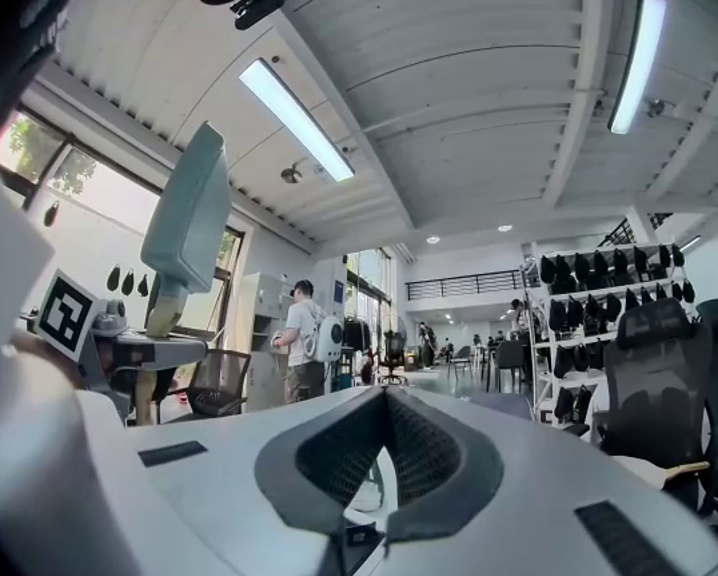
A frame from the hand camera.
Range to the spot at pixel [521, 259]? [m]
I'd say 3.93 meters.
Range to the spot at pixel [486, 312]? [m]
I'd say 4.45 meters.
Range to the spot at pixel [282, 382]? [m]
I'd say 2.32 meters.
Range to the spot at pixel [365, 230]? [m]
I'd say 3.23 meters.
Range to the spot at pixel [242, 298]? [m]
I'd say 2.38 meters.
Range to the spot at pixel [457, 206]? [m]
I'd say 2.51 meters.
